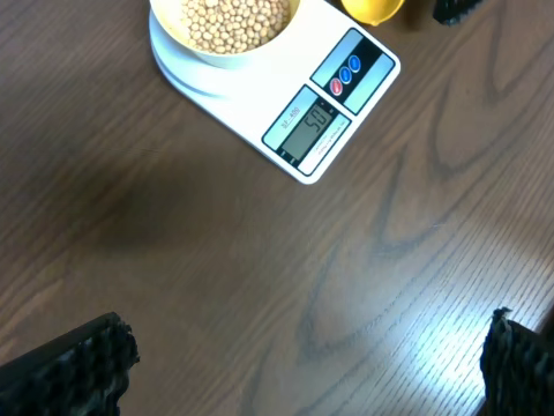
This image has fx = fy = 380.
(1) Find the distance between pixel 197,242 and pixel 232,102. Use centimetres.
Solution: About 13.0 centimetres.
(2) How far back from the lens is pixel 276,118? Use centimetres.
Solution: About 34.1 centimetres.
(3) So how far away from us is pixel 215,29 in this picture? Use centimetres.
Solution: About 31.9 centimetres.
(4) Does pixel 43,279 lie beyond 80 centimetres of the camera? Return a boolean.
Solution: False
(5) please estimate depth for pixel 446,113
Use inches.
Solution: About 14.0 inches.
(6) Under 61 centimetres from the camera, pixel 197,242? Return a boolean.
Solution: True
